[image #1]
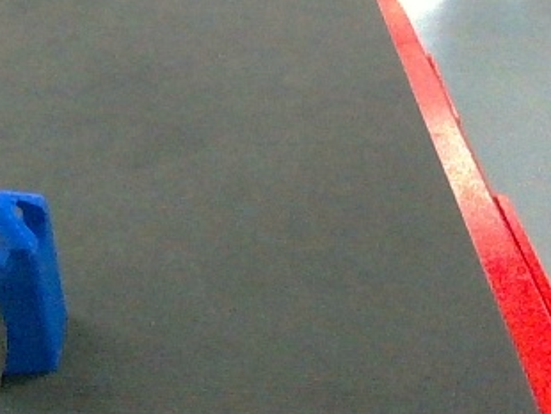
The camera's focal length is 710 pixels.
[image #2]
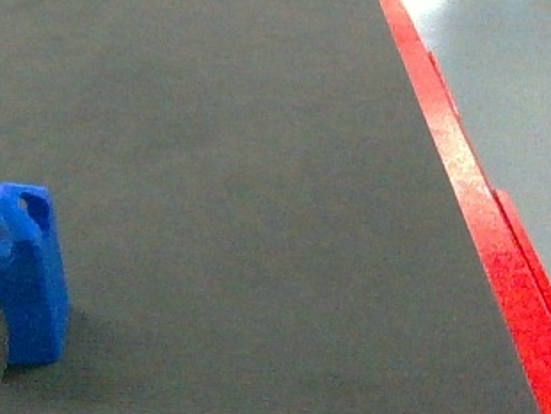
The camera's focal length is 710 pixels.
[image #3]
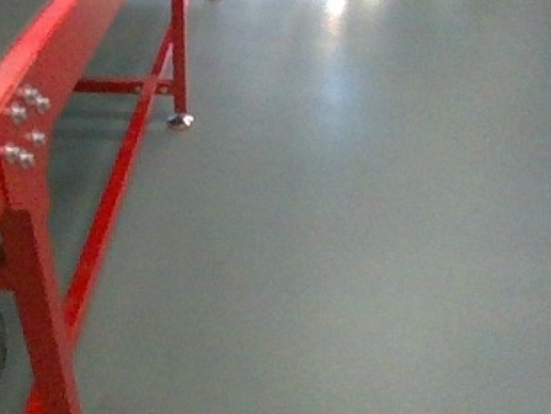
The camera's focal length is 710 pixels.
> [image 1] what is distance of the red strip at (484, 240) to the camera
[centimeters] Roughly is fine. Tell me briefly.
Around 48cm.
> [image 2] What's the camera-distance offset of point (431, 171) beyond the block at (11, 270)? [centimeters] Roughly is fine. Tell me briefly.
23cm.
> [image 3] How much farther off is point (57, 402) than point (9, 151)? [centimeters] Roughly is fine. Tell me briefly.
Roughly 31cm farther from the camera.
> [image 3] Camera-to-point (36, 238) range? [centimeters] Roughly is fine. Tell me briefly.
74cm from the camera.
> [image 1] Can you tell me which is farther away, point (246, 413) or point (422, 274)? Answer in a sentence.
Point (422, 274) is the farther one.
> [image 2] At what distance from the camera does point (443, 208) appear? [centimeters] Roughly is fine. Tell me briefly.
51cm.
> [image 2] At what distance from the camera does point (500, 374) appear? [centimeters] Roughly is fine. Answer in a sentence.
I'd estimate 38cm.
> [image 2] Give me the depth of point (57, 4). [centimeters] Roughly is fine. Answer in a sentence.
Its depth is about 85cm.
